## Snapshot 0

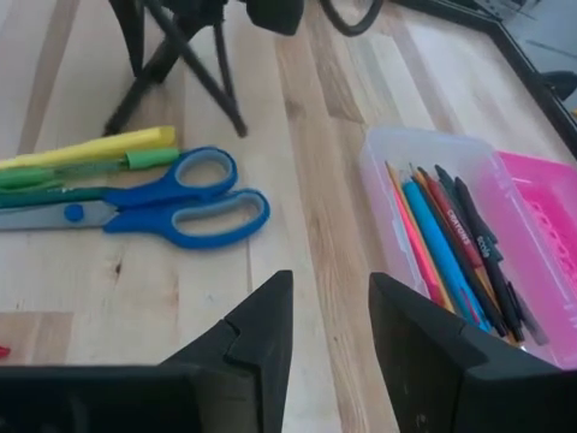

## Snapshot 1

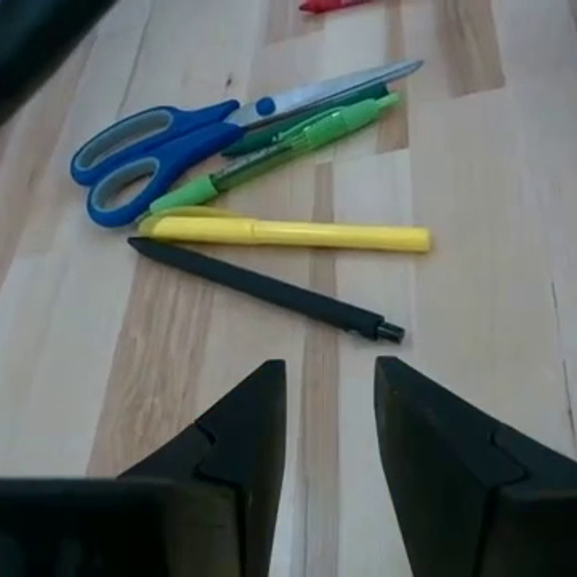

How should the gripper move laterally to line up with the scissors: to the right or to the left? left
